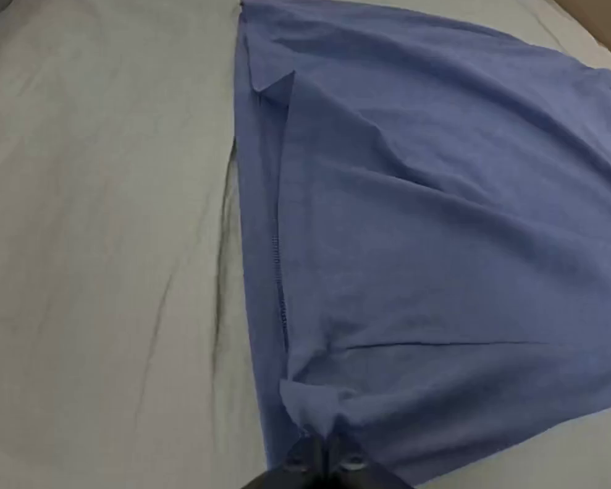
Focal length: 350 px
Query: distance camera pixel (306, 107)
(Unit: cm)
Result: 25.9 centimeters
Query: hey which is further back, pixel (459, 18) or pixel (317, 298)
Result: Pixel (459, 18)
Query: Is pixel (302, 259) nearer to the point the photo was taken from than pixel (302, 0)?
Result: Yes
